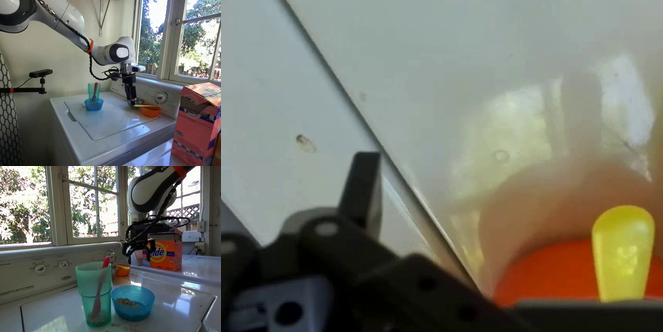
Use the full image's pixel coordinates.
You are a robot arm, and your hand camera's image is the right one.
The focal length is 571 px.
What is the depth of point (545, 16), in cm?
22.9
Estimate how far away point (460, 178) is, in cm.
27.3
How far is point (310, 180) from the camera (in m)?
0.28
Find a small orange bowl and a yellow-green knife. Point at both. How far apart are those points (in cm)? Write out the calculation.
Small orange bowl: at (514, 274), depth ~ 28.2 cm
Yellow-green knife: at (623, 246), depth ~ 21.1 cm
Offset across the image ~ 4.2 cm
Depth offset = 28.2 - 21.1 = 7.1 cm
Straight-line distance = sqrt(offset across the image**2 + depth offset**2) = sqrt(4.2**2 + 7.1**2) = 8.2 cm
